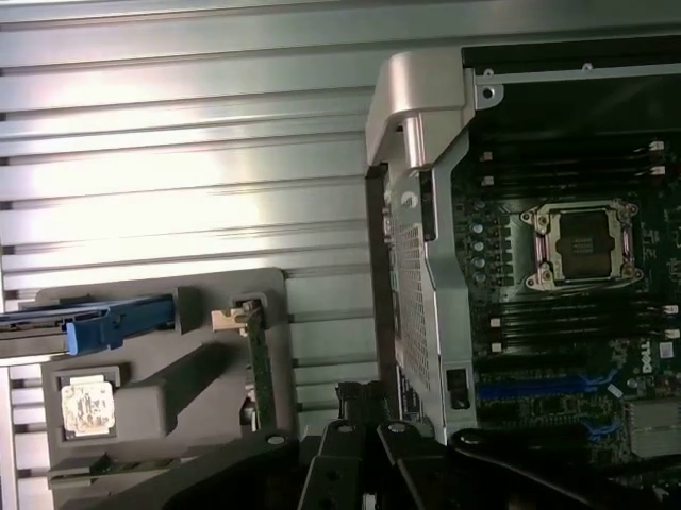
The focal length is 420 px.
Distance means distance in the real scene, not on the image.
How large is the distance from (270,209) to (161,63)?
164mm

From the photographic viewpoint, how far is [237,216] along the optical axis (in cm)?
37.1

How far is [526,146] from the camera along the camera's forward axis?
1.174 feet

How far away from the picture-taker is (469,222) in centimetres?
35.8

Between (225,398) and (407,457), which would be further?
(225,398)

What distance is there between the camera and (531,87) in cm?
21.7

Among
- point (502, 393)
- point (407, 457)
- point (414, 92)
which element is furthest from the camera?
point (502, 393)

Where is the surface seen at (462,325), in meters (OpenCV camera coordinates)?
(0.060, 0.032, 0.205)

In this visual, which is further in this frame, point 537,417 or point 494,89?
point 537,417

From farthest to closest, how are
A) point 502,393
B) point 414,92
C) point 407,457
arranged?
point 502,393 → point 414,92 → point 407,457

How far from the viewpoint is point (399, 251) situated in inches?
11.74

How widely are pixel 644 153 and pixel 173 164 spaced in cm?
40.5

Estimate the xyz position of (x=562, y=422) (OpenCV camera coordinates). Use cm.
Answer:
(19.2, 14.0, 35.8)

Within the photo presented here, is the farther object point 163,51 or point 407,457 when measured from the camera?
point 163,51

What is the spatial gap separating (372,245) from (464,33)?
8.13 inches

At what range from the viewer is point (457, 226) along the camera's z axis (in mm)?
358

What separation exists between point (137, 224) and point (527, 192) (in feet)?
1.118

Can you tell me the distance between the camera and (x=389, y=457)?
9.3cm

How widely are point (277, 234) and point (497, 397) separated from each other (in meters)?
0.237

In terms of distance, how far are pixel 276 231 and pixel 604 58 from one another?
26.1 cm

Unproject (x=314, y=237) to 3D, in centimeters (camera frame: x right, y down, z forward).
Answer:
(-2.2, -2.0, 37.1)

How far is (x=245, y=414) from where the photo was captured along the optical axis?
0.295 metres

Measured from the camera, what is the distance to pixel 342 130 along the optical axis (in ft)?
1.214
